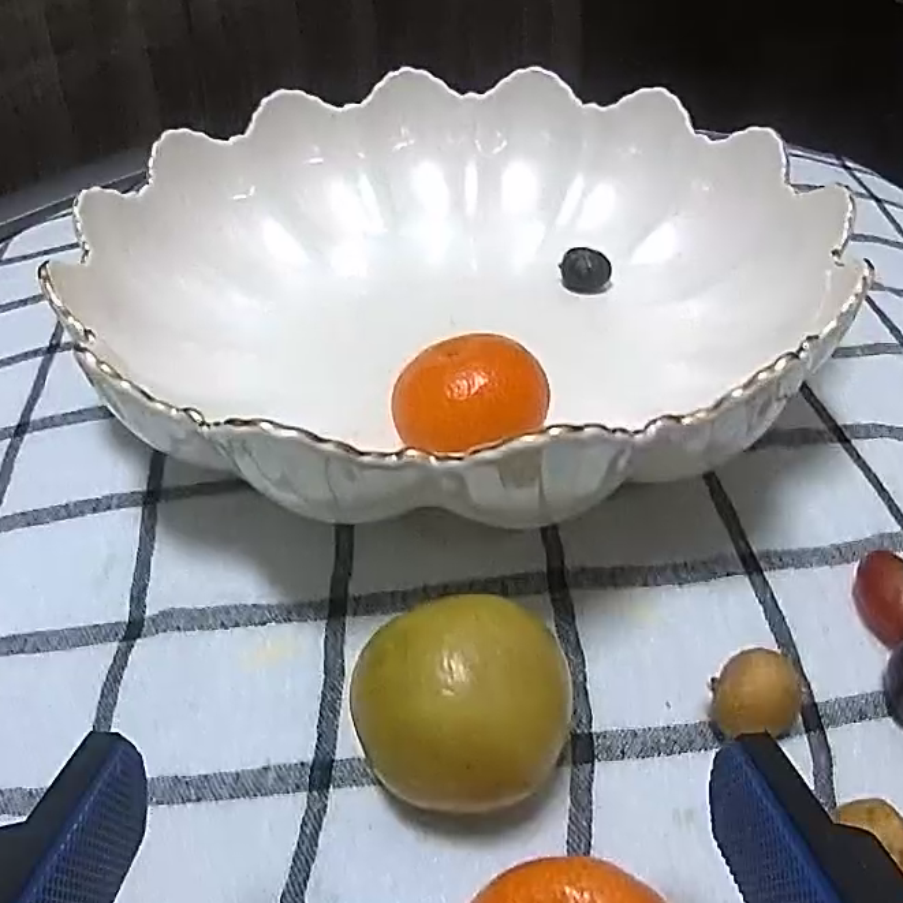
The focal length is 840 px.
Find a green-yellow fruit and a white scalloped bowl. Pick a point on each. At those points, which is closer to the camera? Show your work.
Green-yellow fruit: at (463, 696), depth ≈ 16.3 cm
White scalloped bowl: at (243, 306), depth ≈ 33.5 cm
Compare the depths: 16.3 < 33.5
Closer: green-yellow fruit
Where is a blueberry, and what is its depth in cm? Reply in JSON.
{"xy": [585, 269], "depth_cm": 32.6}
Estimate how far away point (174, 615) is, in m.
0.233
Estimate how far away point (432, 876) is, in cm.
17.5
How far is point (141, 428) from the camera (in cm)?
22.5
